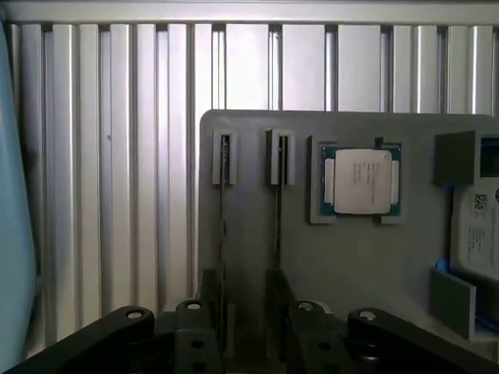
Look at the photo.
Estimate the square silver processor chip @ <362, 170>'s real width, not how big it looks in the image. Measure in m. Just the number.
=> 0.037
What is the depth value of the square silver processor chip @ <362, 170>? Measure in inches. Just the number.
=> 8.8
